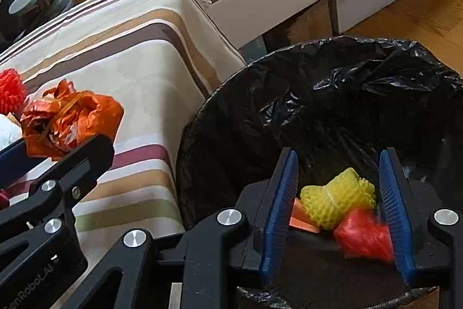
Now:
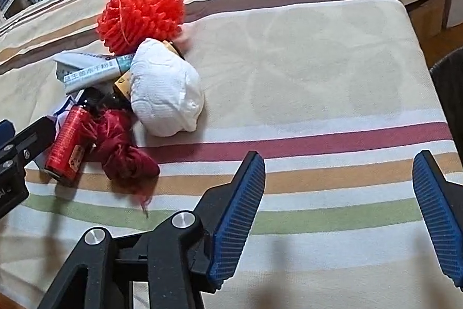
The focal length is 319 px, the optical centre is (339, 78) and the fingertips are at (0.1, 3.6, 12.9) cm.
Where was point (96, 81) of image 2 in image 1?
out of view
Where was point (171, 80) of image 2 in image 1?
[3, 140]
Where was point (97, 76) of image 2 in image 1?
out of view
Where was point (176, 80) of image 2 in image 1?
[5, 139]
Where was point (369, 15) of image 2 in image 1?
[132, 61]
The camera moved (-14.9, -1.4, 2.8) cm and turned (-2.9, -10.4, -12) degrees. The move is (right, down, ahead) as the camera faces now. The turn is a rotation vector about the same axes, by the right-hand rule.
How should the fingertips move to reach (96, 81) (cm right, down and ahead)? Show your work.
In image 1: out of view, so can't triangulate
Depth by eye ≈ 17.3 cm
Right of the camera ≈ -16.8 cm
Down from the camera ≈ 0.2 cm
Offset = (right, down, depth) − fingertips = (-16.8, 0.2, 17.3) − (0.1, 3.6, 12.9) = (-16.9, -3.4, 4.4) cm
Would the fingertips close on that exact spot? no
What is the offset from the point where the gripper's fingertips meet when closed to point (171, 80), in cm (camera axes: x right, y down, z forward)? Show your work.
In image 1: (3, 140)
Lens distortion: too large to triangulate
Depth by eye ≈ 15.5 cm
Right of the camera ≈ -9.1 cm
Down from the camera ≈ 0.1 cm
Offset = (right, down, depth) − fingertips = (-9.1, 0.1, 15.5) − (0.1, 3.6, 12.9) = (-9.2, -3.5, 2.6) cm
Would the fingertips close on that exact spot? no
